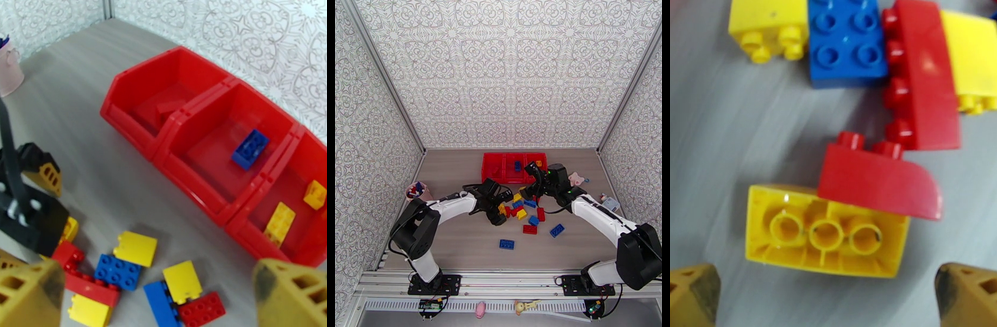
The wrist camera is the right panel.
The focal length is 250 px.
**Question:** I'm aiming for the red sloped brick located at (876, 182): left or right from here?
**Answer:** Right

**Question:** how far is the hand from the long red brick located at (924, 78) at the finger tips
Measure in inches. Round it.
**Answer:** Approx. 3 in

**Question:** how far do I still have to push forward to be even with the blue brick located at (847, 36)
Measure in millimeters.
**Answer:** Approx. 49 mm

